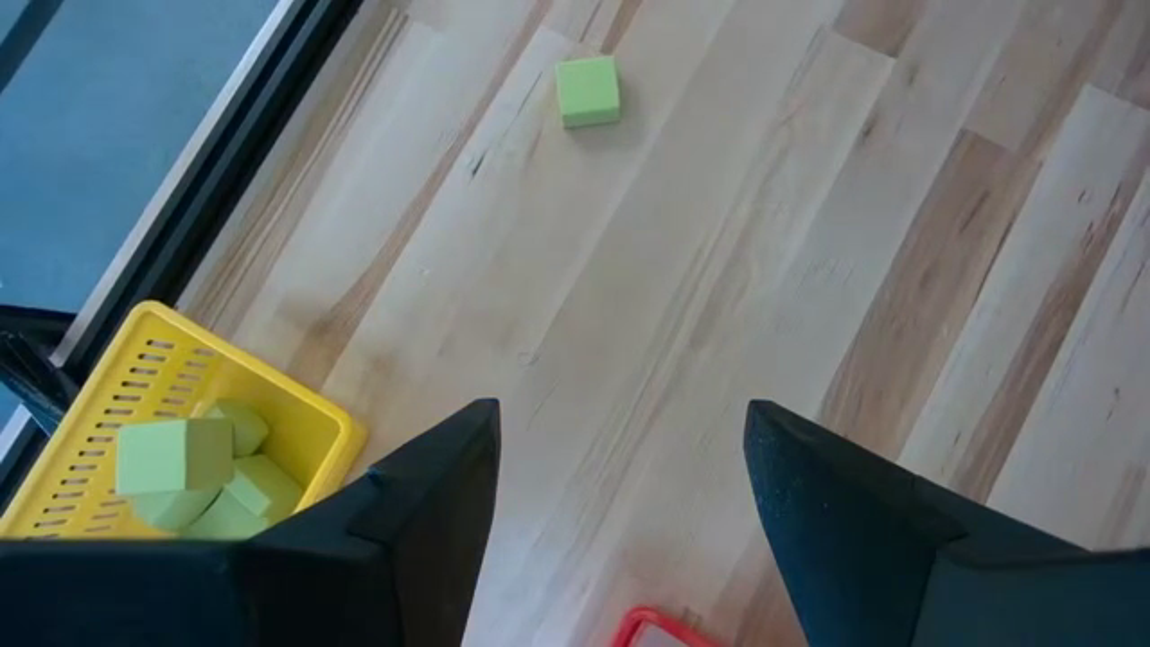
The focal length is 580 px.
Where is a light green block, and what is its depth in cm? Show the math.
Location: (584, 78)
Edges: (584, 60), (592, 125)
Size in pixels = sqrt((592 - 584)^2 + (125 - 60)^2) = 65 px
Physical size: about 3.3 cm
Distance = focal length * physical size / size in pixels = 580 * 3.3 / 65 = 29.4 cm
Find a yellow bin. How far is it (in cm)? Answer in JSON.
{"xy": [169, 367], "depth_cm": 27.8}
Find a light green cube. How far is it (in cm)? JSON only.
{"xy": [248, 428], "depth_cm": 28.0}
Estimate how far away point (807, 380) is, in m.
0.287
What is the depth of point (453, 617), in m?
0.078
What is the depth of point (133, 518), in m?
0.295
